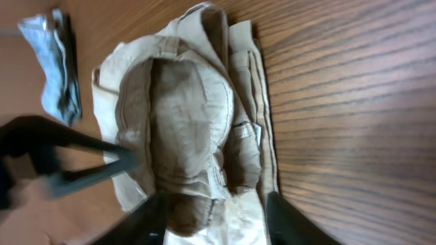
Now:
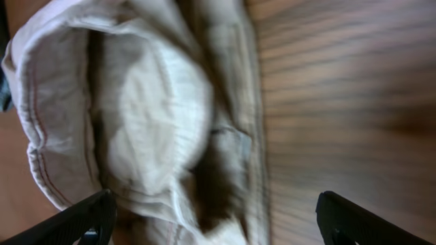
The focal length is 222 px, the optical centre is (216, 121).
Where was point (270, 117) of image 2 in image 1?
[275, 113]
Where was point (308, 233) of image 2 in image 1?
[308, 199]
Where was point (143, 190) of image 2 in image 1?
[185, 175]
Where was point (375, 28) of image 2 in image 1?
[337, 49]
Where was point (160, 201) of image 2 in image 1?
[198, 181]
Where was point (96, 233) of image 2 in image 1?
on the gripper
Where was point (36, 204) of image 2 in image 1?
[85, 208]
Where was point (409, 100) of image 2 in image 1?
[363, 93]
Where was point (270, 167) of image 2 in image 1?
[278, 150]
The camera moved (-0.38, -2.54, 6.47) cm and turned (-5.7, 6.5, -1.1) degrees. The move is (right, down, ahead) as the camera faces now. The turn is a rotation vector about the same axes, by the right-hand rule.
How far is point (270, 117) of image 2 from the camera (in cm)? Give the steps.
In image 1: (275, 113)
Lens distortion: small
Without the rotation = (275, 113) rotated by (5.7, -6.5, 1.1) degrees = (249, 92)
Shift in y = 92 - 117 = -25 px
Pixels from centre = 92 - 121 = -29 px
Depth = (focal length · move down - pixels from centre · move ahead) / shift = (222 · (-2.54) - (-29) · 6.47) / (-25) = (-563.88 - (-187.63)) / (-25) = -376.25 / (-25) = 15.1 cm
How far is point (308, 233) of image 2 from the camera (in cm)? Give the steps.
In image 1: (308, 199)
Lens distortion: small
Without the rotation = (308, 199) rotated by (5.7, -6.5, 1.1) degrees = (276, 174)
Shift in y = 174 - 233 = -59 px
Pixels from centre = 174 - 121 = 53 px
Depth = (focal length · move down - pixels from centre · move ahead) / shift = (222 · (-2.54) - 53 · 6.47) / (-59) = (-563.88 - 342.91) / (-59) = -906.79 / (-59) = 15.4 cm
